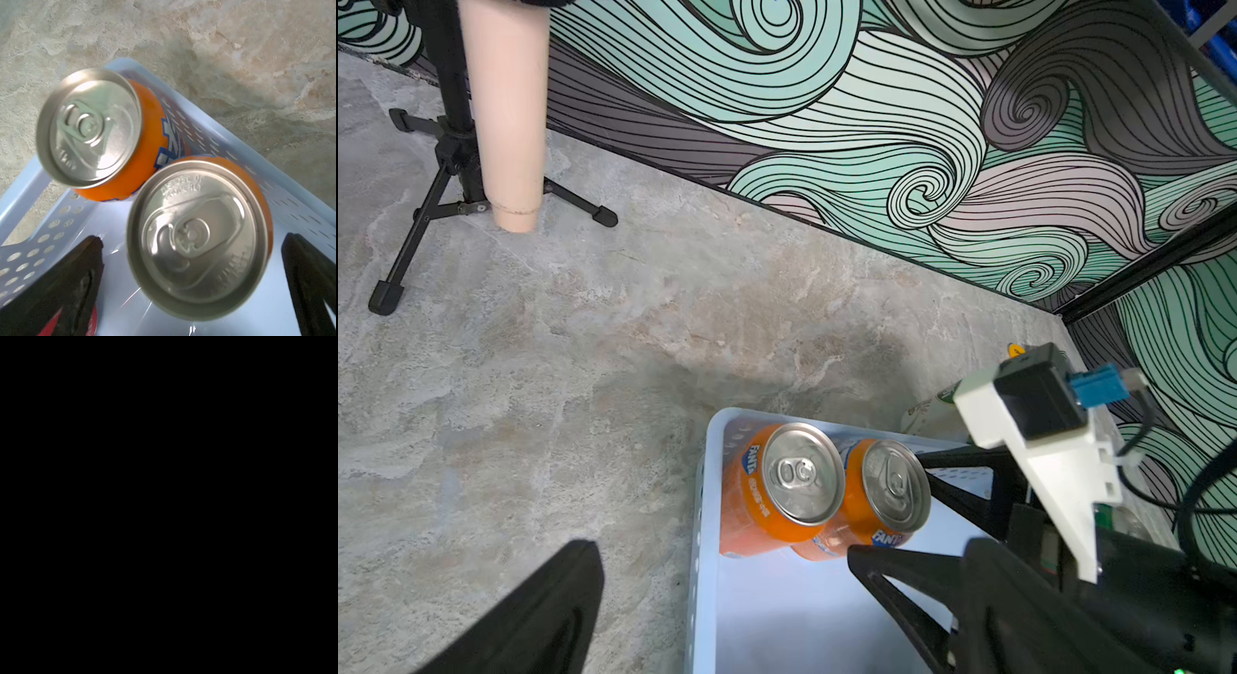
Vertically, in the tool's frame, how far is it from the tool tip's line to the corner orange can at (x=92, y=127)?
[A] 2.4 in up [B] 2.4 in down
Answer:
A
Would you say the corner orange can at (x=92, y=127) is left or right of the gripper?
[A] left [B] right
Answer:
A
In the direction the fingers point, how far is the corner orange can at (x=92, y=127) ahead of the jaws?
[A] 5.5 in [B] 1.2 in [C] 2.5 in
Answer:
B
